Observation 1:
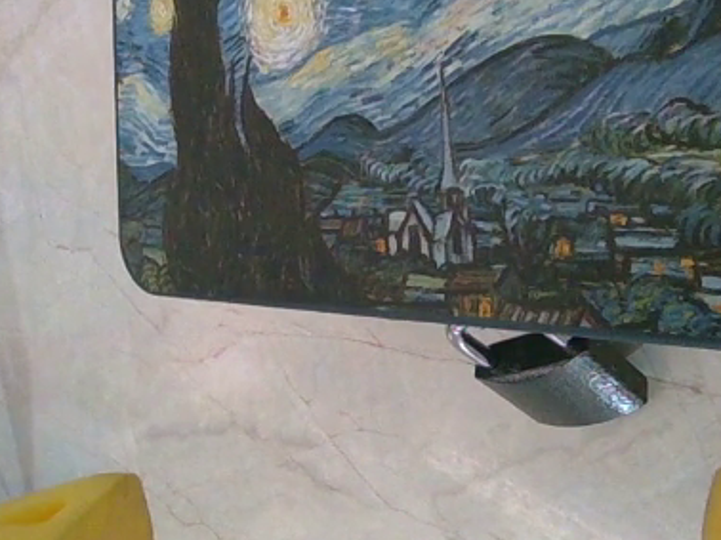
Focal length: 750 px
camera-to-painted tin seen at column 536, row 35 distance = 11 centimetres
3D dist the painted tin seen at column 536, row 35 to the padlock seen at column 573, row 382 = 9 centimetres
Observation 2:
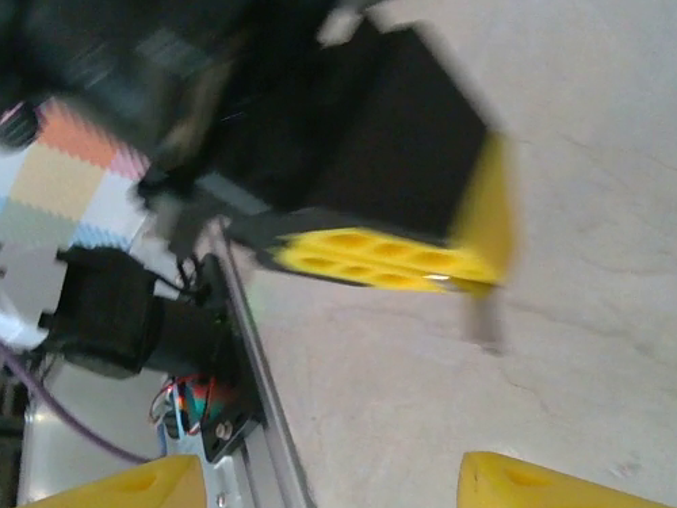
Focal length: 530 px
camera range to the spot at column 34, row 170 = 63 centimetres
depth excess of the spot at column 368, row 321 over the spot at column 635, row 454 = 13 centimetres
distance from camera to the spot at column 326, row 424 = 33 centimetres
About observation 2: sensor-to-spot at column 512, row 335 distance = 26 centimetres
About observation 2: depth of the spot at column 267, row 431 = 38 centimetres
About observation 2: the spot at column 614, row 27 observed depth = 27 centimetres
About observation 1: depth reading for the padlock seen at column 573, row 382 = 17 centimetres
